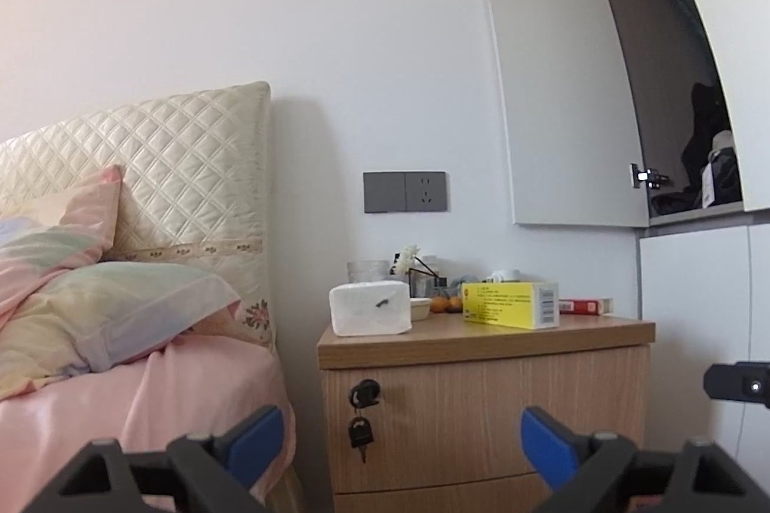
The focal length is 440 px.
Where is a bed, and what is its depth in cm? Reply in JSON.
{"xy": [116, 403], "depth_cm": 28.8}
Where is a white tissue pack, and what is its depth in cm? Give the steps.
Position in the image: (371, 309)
Edge pixels: (330, 312), (410, 306)
Span in the image = √((410 − 330)² + (312 − 306)²) = 80 px
Physical span ≈ 8.9 cm
Depth = focal length × physical span ÷ span in the image = 440 × 8.9 ÷ 80 = 49.0 cm
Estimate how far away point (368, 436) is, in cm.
42.3
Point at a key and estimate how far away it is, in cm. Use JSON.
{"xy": [361, 434], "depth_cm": 42.1}
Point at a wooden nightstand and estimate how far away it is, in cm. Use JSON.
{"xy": [484, 391], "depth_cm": 45.9}
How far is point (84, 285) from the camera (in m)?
0.381
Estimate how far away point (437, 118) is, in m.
0.876
